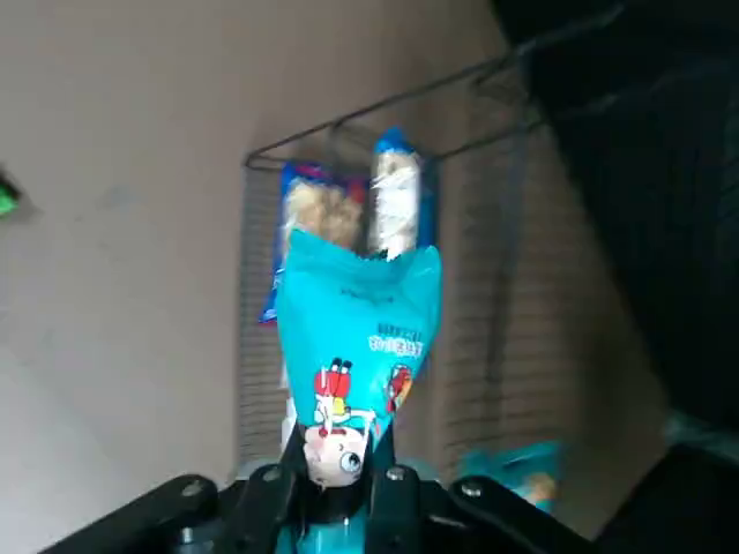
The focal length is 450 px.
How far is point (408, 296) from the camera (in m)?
0.144
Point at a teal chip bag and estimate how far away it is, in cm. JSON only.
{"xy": [358, 320], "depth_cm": 13.2}
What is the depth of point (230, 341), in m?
0.555
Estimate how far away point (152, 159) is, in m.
0.508
